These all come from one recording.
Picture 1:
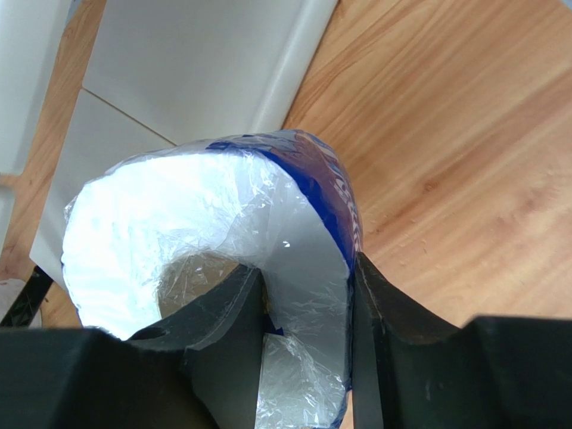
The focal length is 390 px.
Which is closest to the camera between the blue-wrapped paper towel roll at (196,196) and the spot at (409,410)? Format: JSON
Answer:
{"value": "spot at (409,410)"}
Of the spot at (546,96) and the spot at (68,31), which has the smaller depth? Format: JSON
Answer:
{"value": "spot at (546,96)"}
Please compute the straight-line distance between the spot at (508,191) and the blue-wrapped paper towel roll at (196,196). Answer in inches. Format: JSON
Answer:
{"value_in": 9.6}
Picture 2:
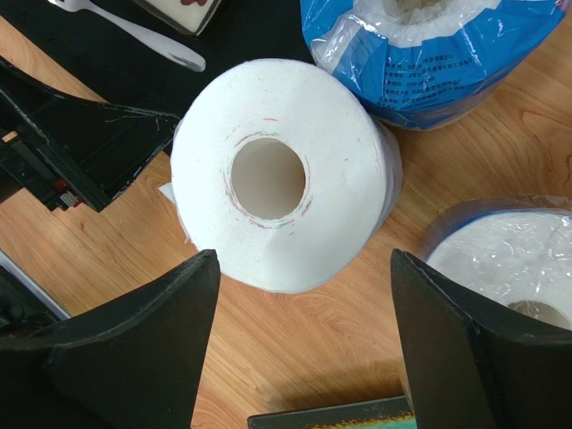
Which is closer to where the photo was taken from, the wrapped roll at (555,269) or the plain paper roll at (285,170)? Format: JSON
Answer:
{"value": "wrapped roll"}
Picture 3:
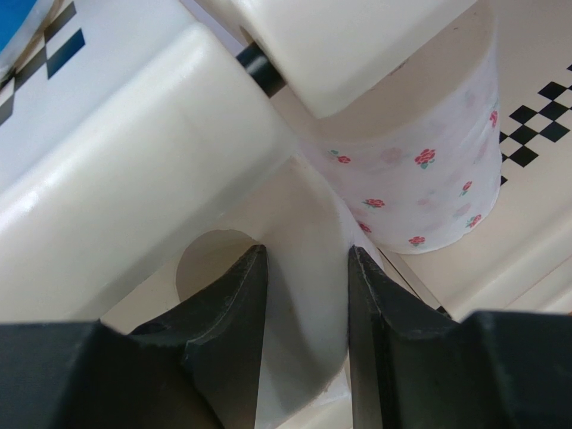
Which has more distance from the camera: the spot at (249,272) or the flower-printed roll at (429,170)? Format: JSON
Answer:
{"value": "flower-printed roll at (429,170)"}
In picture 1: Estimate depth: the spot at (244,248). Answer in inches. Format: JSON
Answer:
{"value_in": 4.7}
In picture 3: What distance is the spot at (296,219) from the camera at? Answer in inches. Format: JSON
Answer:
{"value_in": 5.5}
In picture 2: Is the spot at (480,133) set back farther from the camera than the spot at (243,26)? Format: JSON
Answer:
{"value": false}
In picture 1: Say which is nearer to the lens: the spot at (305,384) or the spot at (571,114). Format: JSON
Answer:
{"value": "spot at (305,384)"}
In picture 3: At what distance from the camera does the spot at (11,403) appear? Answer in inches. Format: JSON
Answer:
{"value_in": 1.2}
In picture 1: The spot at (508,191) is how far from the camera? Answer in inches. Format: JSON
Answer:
{"value_in": 10.7}
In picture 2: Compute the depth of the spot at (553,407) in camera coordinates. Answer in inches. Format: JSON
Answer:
{"value_in": 2.1}
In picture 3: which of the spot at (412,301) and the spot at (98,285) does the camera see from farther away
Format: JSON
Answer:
{"value": "spot at (412,301)"}
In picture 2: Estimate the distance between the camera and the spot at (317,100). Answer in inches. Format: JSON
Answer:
{"value_in": 6.7}
